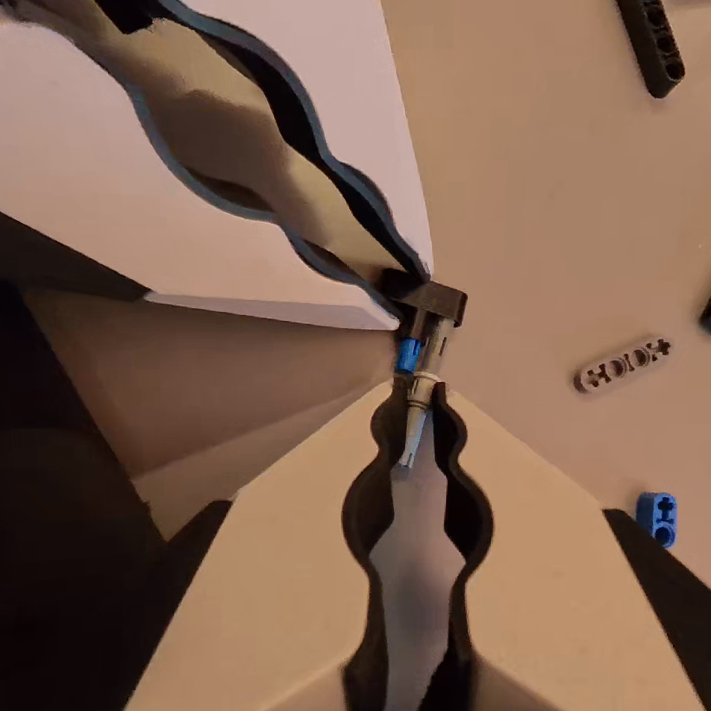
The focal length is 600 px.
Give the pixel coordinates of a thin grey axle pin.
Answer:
[412,424]

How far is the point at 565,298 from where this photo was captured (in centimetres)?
16.8

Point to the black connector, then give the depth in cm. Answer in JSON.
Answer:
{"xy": [430, 308], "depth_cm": 15.5}

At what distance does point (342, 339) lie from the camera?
0.157m

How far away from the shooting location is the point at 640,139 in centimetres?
18.3

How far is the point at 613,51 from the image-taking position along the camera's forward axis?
0.188 meters

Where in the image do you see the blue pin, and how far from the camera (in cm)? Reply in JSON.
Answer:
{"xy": [406, 354], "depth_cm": 15.3}

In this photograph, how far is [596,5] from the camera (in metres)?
0.191

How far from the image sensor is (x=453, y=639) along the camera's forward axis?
0.238ft

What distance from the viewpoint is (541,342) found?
6.46 inches
